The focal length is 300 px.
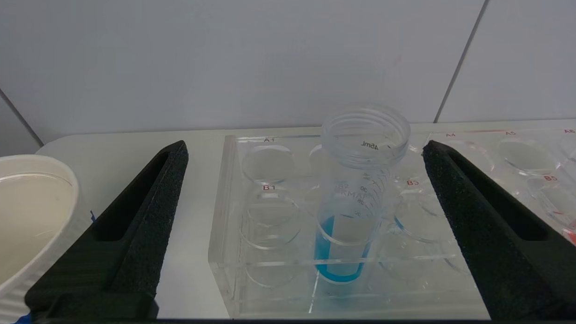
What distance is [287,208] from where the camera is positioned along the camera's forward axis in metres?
0.218

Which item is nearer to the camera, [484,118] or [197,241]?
[197,241]

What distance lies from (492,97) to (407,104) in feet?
0.282

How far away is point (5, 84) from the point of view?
266 mm

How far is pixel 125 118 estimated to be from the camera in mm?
298

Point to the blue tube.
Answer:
(353, 197)

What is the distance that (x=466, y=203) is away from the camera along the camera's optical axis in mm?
92

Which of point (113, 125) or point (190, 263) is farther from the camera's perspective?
point (113, 125)

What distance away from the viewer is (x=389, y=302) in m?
0.193

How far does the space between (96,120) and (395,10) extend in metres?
0.297

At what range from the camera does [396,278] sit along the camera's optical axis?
0.652 feet

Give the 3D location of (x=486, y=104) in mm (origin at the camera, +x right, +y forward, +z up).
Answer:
(200, 303, 57)

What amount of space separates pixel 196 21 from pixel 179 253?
0.179m

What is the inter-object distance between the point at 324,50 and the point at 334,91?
42 millimetres

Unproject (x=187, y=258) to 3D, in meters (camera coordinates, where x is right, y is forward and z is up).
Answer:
(-0.073, 0.216, -0.070)

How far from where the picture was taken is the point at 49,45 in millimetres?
241

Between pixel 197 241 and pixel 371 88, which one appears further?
pixel 371 88

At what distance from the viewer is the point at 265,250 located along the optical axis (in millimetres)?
204
